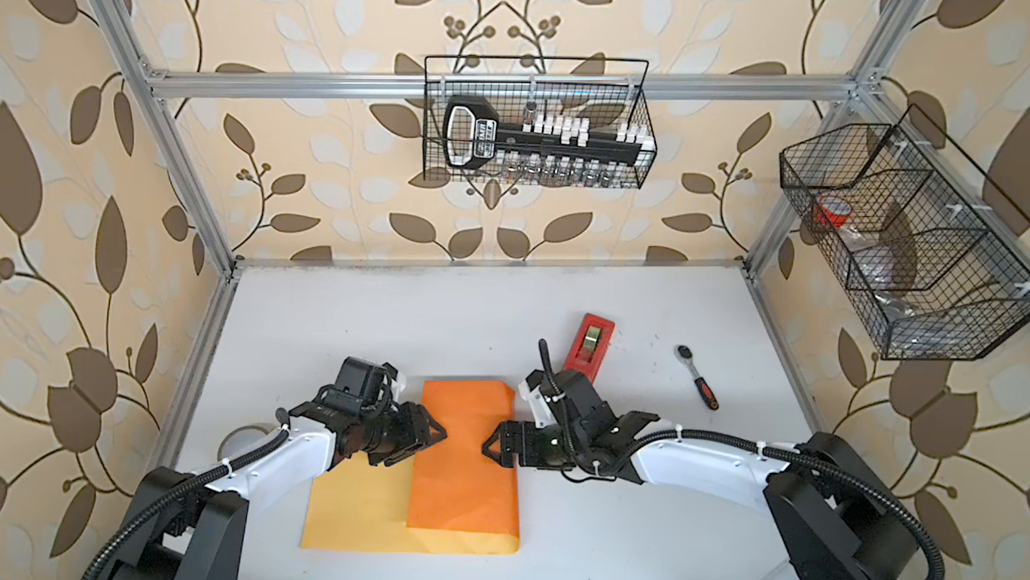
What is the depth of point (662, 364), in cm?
106.3
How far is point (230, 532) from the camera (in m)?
0.444
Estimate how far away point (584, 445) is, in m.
0.696
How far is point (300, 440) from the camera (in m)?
0.599
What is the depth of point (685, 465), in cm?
57.3
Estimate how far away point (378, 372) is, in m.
0.740
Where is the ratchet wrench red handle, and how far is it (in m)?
(683, 352), 1.063 m
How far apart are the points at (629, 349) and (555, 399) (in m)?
0.437
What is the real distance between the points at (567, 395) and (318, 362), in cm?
32.5
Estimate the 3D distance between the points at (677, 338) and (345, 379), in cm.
69.7
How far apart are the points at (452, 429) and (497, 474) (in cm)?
9.9
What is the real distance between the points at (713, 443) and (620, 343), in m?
0.532
